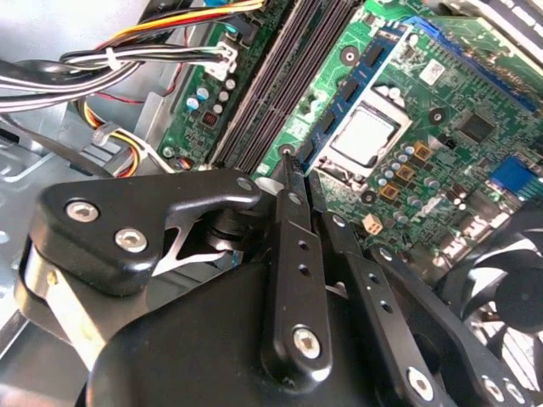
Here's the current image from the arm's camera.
Of pixel (372,120) and pixel (120,73), the one sitting further away is pixel (372,120).
The distance from pixel (372,120) to pixel (265,108) is 72 millimeters.
Measured from the camera, pixel (281,279) is 79 millimeters away.
Checking pixel (437,49) against pixel (217,359), the farther from the camera turns out to be pixel (437,49).
